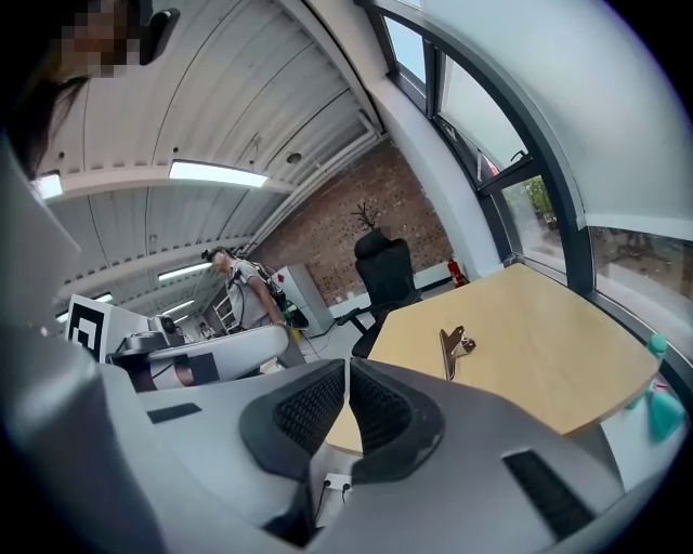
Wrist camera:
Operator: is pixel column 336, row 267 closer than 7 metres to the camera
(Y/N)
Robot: Y
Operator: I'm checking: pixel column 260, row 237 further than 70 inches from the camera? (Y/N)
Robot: Y
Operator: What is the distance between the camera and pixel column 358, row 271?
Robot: About 1450 millimetres
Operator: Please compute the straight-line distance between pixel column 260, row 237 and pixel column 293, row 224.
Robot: About 885 millimetres
